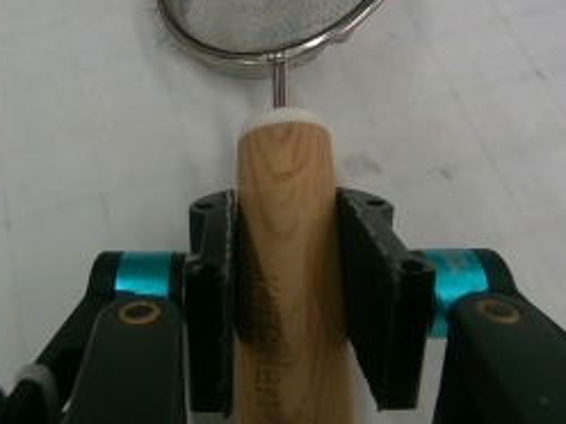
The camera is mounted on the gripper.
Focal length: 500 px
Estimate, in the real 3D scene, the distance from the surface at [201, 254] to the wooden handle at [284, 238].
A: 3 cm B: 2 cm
B: 2 cm
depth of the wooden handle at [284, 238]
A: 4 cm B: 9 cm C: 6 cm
B: 9 cm
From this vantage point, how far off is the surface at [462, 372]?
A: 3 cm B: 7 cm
B: 7 cm
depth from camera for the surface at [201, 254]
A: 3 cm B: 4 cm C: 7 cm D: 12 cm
C: 7 cm
